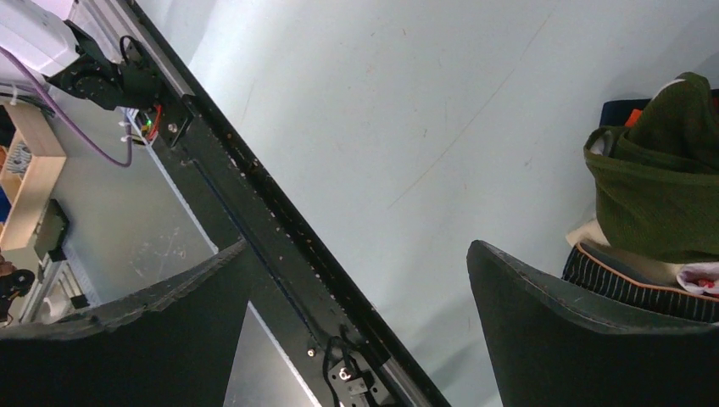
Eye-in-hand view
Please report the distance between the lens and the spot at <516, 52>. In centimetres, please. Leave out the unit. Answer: 33.8
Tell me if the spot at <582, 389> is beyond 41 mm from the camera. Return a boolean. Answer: true
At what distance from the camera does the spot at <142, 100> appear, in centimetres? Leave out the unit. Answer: 55.4
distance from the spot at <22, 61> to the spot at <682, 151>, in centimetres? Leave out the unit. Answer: 65.9
